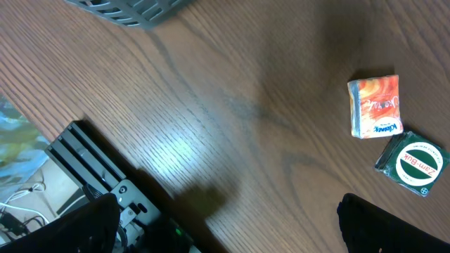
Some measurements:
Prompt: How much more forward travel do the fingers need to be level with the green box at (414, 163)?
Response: 16.3 centimeters

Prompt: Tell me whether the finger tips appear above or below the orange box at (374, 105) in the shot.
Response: below

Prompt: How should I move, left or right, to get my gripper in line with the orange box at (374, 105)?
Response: right

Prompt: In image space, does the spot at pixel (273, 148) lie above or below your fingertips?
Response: above

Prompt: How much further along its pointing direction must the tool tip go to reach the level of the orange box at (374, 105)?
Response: 18.6 centimeters

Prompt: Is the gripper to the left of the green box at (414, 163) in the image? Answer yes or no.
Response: yes

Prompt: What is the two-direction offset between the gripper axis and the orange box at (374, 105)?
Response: 17.8 centimeters right, 2.4 centimeters down

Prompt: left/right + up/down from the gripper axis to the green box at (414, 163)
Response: 23.5 centimeters right, 9.3 centimeters down

